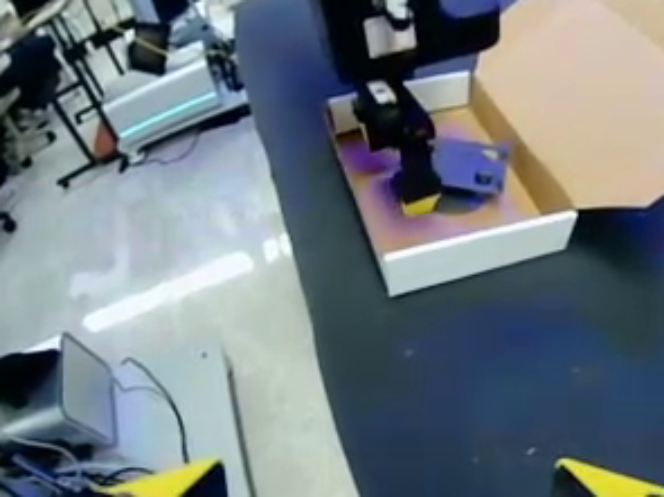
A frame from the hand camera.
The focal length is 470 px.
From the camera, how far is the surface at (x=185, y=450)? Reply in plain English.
The estimated depth of the surface at (x=185, y=450) from the camera is 96.1 cm.
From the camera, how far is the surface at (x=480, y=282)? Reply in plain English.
The estimated depth of the surface at (x=480, y=282) from the camera is 32.6 cm.
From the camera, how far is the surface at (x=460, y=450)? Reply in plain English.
The estimated depth of the surface at (x=460, y=450) from the camera is 25.8 cm.
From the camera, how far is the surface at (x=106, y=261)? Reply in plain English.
The estimated depth of the surface at (x=106, y=261) from the camera is 152.3 cm.
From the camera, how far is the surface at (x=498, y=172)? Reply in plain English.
The estimated depth of the surface at (x=498, y=172) from the camera is 35.8 cm.
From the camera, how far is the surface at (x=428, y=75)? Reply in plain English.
The estimated depth of the surface at (x=428, y=75) from the camera is 49.8 cm.
